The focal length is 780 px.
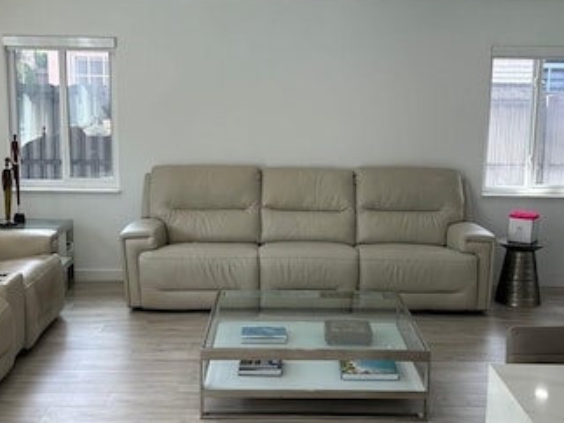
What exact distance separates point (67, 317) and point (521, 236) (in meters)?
3.60

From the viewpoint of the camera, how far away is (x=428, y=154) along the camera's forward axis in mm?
6715

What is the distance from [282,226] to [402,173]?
111cm

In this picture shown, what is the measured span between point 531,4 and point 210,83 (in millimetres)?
2762

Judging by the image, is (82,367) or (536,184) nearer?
(82,367)

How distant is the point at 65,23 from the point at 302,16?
1.95 meters

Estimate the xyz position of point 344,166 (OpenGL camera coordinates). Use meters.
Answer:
(0.55, 0.38, -6.77)

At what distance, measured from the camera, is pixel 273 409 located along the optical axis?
425 cm

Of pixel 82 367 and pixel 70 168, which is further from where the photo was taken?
pixel 70 168

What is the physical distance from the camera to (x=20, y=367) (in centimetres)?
486

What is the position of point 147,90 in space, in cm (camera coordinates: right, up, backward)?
(-112, 102, -665)

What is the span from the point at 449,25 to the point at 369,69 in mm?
757

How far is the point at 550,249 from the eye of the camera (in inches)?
267

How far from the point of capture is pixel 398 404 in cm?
436

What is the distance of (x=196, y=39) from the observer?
6588 millimetres

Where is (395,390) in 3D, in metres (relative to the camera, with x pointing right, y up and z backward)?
(0.60, -0.95, -4.11)

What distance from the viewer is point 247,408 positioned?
427 cm

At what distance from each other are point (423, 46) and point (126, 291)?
3149 mm

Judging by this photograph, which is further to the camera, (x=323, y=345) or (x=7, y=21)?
(x=7, y=21)

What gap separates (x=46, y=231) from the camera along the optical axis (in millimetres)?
5856

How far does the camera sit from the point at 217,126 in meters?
6.72
